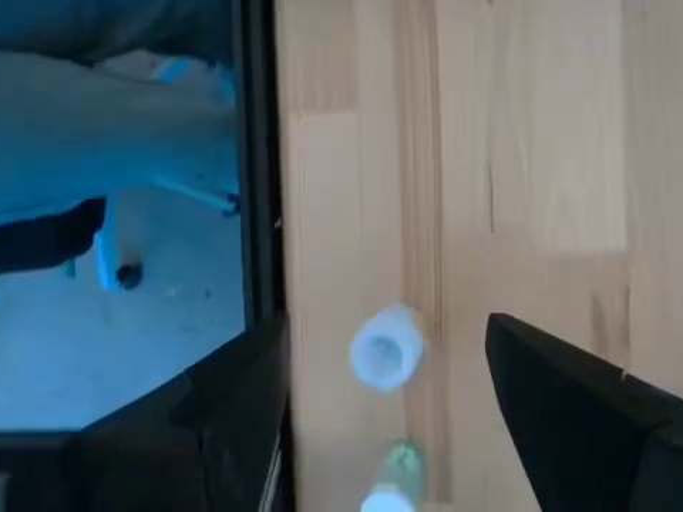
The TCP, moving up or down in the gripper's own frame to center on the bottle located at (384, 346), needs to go 2 in down.
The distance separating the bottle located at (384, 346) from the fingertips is 4 in.
